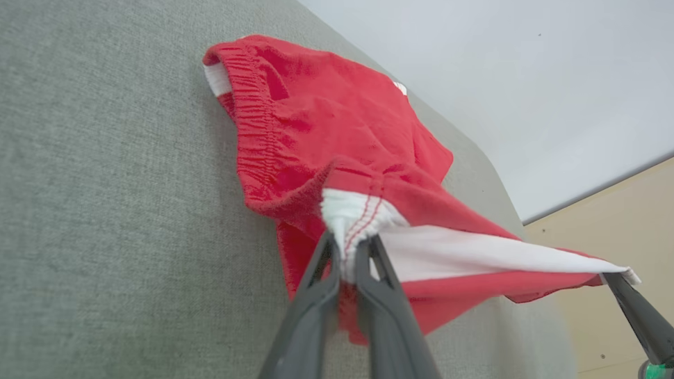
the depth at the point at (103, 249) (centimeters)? 11.9 centimeters.
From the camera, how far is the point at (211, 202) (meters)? 0.156 meters.
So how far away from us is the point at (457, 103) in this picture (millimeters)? 791 millimeters.
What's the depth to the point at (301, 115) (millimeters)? 186 millimeters.
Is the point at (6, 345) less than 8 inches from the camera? Yep.
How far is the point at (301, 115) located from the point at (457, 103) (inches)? 27.3 inches.
